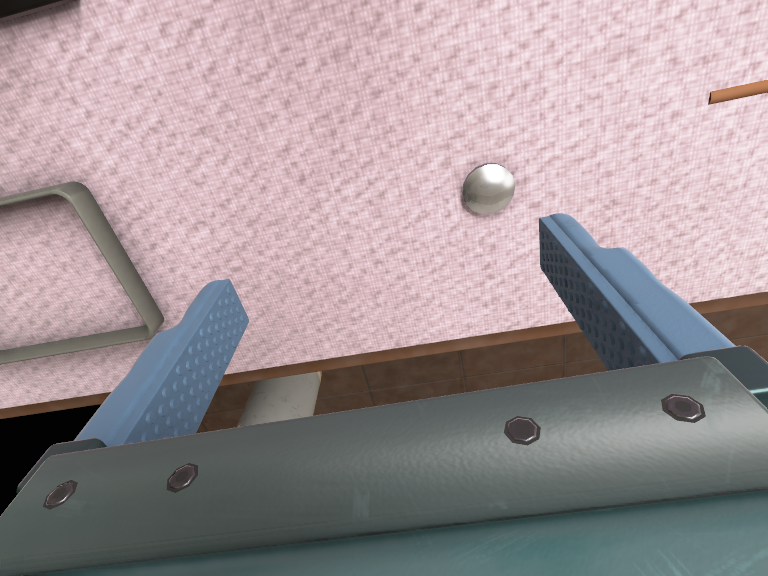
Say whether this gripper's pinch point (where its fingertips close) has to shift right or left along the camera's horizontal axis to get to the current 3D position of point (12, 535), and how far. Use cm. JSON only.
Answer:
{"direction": "left", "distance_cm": 5.4}

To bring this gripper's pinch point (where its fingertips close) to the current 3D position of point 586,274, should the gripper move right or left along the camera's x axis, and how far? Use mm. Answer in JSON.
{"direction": "right", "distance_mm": 52}

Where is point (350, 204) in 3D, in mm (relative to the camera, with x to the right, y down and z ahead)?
(-24, -61, 303)

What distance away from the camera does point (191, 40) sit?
0.252 meters

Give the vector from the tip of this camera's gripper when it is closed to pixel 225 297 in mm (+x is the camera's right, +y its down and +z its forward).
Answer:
(-56, 9, -5)

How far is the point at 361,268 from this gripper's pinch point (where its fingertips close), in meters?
0.179

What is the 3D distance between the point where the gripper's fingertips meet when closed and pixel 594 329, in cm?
7.3

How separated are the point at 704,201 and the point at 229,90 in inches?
13.11

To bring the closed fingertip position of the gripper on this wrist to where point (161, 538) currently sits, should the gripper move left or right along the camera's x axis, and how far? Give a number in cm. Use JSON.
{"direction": "left", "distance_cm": 2.9}

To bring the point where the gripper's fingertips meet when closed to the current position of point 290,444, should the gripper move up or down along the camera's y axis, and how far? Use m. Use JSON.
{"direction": "down", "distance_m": 0.030}

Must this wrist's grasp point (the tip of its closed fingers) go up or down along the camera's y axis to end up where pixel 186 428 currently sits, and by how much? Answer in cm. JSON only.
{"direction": "down", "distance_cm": 4.4}

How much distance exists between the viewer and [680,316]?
86 millimetres

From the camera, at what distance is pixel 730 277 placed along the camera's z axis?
327 mm

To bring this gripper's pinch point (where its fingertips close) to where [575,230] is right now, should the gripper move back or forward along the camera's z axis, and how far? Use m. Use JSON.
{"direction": "back", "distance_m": 0.026}

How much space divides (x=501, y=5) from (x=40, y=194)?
319 mm

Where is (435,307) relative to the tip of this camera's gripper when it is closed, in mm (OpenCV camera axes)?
(43, 22, 195)

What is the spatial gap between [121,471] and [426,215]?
0.264 metres

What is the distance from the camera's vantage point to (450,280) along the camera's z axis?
33.4cm

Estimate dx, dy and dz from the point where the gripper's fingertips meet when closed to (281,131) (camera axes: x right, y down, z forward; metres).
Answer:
(-0.068, -0.098, 0.125)

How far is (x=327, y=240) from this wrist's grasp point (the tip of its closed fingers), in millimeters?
174
